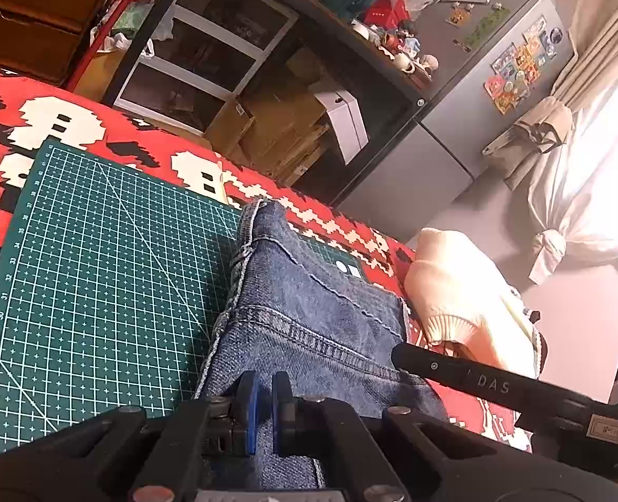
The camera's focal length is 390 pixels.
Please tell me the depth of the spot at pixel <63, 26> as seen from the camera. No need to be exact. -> 87 centimetres.
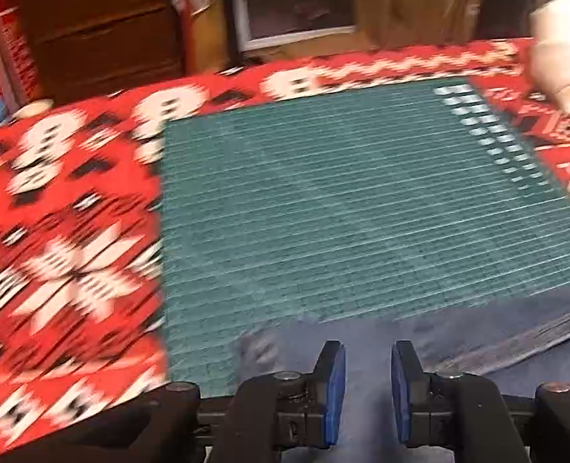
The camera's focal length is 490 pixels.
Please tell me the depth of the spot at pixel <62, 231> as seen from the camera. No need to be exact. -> 35 centimetres.
